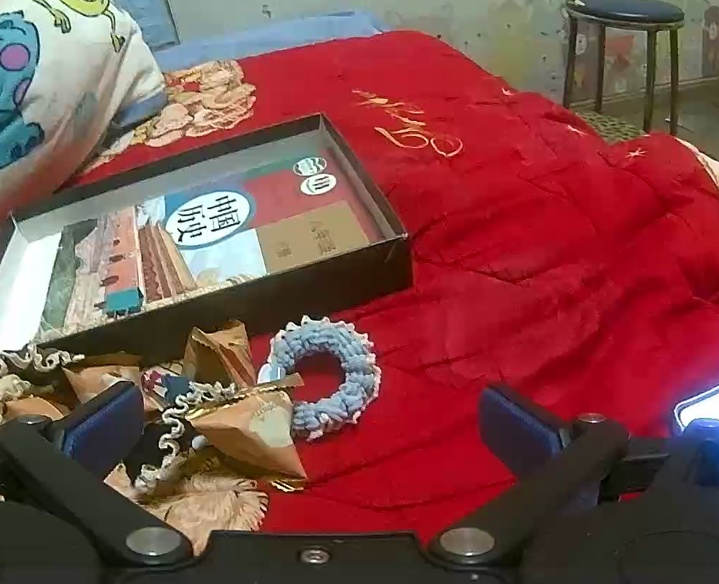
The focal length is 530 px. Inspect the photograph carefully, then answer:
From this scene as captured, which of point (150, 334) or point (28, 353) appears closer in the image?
point (28, 353)

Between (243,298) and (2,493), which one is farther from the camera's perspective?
(243,298)

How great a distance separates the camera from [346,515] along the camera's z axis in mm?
226

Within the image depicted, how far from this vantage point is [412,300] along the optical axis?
0.332 m

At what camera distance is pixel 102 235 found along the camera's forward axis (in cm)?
43.7

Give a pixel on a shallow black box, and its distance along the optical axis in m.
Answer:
[399, 264], 0.326 m

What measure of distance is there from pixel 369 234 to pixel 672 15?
3.593 ft

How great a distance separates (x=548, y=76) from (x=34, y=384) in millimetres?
1598

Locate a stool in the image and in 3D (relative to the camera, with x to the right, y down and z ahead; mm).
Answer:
(624,9), at (626, -630, 994)

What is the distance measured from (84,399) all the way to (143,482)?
6.6 cm

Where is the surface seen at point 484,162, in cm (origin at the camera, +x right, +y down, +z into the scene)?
(10.9, -11.0, 44.2)

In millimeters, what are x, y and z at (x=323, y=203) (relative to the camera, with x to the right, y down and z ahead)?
(-28, -70, 421)

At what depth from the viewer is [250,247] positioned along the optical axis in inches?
15.49

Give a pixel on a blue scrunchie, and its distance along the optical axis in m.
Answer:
(327, 386), 0.288 m

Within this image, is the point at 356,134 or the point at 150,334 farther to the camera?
the point at 356,134

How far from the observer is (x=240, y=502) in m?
0.237

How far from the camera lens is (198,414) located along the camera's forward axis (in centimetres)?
23.8

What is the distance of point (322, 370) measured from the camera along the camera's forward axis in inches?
11.66

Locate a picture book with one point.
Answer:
(201,242)

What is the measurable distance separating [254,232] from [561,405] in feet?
0.851

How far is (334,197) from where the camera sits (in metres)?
0.425
